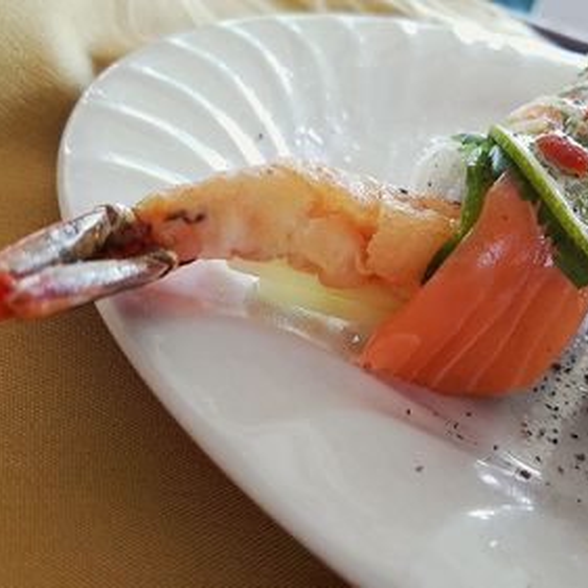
<question>Tell me how far into the scene the raw salmon at column 486, row 308 sits, measured from the camera. [millimetres] Format: JSON</question>
<answer>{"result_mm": 267}</answer>
<question>Where along the depth axis is the sushi roll at column 547, row 222, counting from the camera, in millimetres? Format: JSON</question>
<answer>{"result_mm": 269}</answer>
<question>Checking: how far is the shrimp at column 224, row 229 from my camera right now, in millimetres? Format: JSON</question>
<answer>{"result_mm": 256}</answer>
<question>Estimate the distance between the camera and pixel column 298, row 465. [millimetres] Format: JSON</question>
<answer>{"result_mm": 234}</answer>
<question>what depth is pixel column 367, row 312 at
[millimetres] Format: JSON</question>
<answer>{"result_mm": 272}</answer>
<question>Could you check if pixel column 78, row 482 is closer to the camera than 560 mm? Format: JSON</question>
<answer>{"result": true}</answer>
<question>What depth does the camera see pixel column 532, row 191 at, in millimetres? Format: JSON</question>
<answer>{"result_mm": 270}</answer>
